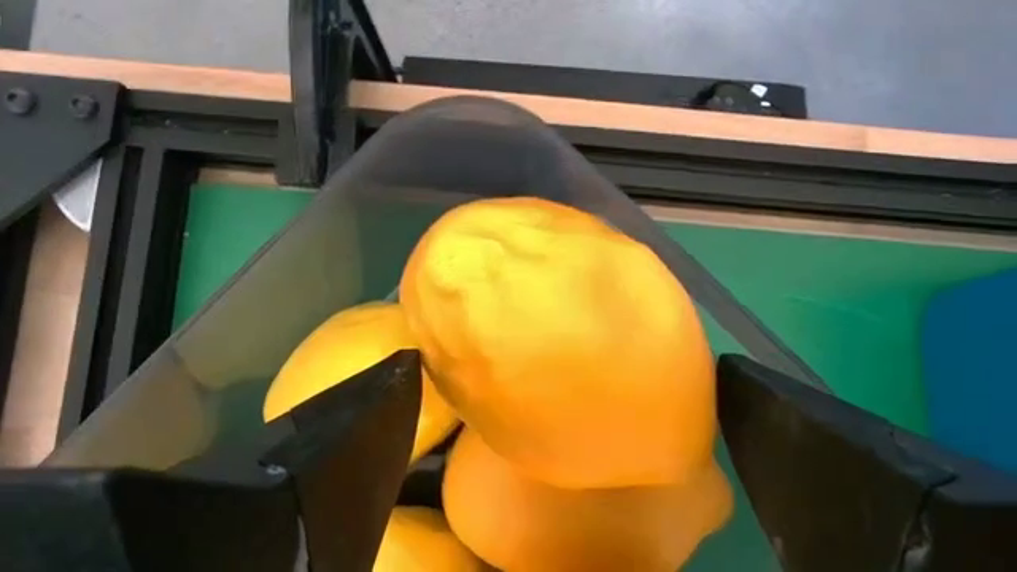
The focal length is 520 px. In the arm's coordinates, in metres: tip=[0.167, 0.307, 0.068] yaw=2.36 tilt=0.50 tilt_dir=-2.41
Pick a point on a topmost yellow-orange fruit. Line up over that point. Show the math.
Topmost yellow-orange fruit: pixel (555, 343)
Going straight down, the gripper lands at: (560, 380)
Error right in the image ≈ -0.004 m
Error up in the image ≈ 0.006 m
Image right, in the arm's axes = (cos(yaw), sin(yaw)) = (cos(2.36), sin(2.36)) = (-0.710, 0.704)
Image up, in the arm's axes = (-sin(yaw), cos(yaw)) = (-0.704, -0.710)
Move = error right * image right + error up * image up = -0.004 * (-0.710, 0.704) + 0.006 * (-0.704, -0.710) = (-0.001, -0.007) m
New position = tip + move = (0.167, 0.307) + (-0.001, -0.007) = (0.166, 0.300) m
Distance to move = sqrt((-0.001)^2 + (-0.007)^2) = 0.007 m
Lined up before moving (within 0.02 m)? 0.007 < 0.02, so yes
